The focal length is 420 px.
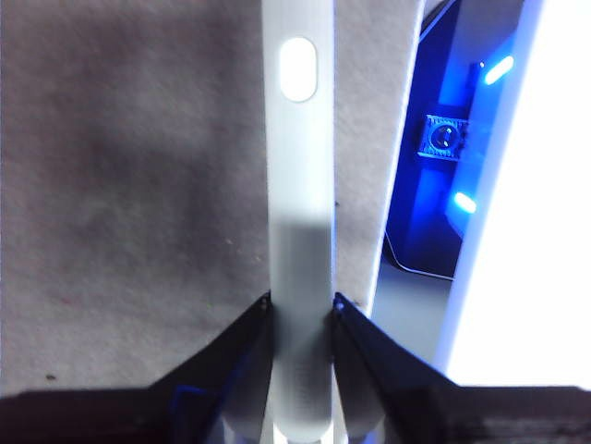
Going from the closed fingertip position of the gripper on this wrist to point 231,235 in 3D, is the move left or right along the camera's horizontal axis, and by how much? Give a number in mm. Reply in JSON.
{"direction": "left", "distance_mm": 33}

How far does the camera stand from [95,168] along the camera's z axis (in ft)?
0.647

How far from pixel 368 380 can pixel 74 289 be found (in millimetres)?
176

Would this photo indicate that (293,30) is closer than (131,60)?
Yes

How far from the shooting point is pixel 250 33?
0.595 feet

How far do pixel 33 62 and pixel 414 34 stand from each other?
0.171 metres

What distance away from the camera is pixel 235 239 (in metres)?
0.197

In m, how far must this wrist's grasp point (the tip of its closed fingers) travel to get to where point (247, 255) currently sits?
0.070

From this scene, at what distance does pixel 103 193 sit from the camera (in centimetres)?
19.9

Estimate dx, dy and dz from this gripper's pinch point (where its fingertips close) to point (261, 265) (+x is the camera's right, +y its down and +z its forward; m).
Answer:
(-0.019, -0.007, 0.065)

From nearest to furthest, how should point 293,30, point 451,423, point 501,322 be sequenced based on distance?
point 451,423
point 293,30
point 501,322

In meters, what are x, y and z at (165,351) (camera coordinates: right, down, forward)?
(-0.068, 0.064, 0.209)

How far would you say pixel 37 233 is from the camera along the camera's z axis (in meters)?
0.206

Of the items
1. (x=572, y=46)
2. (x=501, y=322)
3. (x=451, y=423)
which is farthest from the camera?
(x=501, y=322)

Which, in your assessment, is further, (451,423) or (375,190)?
(375,190)

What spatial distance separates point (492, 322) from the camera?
197 mm

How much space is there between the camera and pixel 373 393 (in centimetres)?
8.4

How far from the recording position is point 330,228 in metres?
0.113

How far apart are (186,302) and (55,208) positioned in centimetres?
7.7

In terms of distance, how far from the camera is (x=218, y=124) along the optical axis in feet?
0.619

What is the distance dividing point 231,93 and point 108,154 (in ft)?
0.211

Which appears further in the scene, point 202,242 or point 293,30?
point 202,242

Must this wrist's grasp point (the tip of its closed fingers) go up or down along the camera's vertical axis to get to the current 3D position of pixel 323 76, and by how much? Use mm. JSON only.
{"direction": "up", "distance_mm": 64}

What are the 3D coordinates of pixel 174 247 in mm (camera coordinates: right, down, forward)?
(-61, 12, 200)

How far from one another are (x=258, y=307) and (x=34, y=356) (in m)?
0.166

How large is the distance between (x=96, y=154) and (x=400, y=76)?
14.2 cm

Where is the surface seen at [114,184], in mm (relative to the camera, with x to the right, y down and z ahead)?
(-88, -18, 198)
